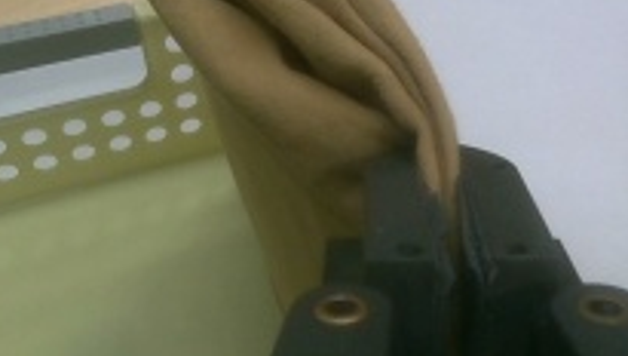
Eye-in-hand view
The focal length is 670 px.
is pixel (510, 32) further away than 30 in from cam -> No
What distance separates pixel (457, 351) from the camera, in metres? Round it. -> 0.09 m
